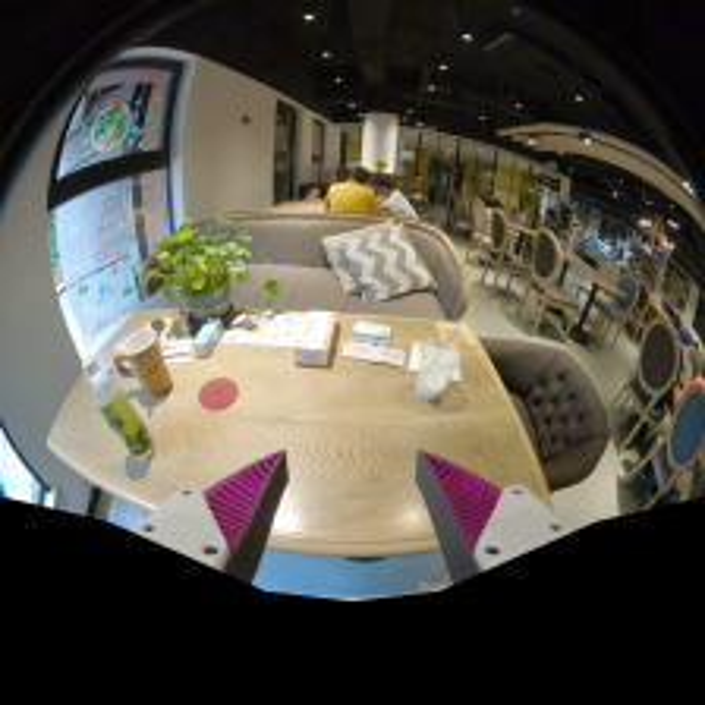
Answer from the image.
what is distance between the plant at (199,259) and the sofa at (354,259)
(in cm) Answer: 90.2cm.
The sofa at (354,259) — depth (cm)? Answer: 135.9cm.
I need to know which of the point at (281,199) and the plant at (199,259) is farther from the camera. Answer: The point at (281,199).
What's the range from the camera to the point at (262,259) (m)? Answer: 1.603m.
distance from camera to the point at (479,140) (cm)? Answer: 409.9cm.
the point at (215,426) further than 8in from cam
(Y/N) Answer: Y.
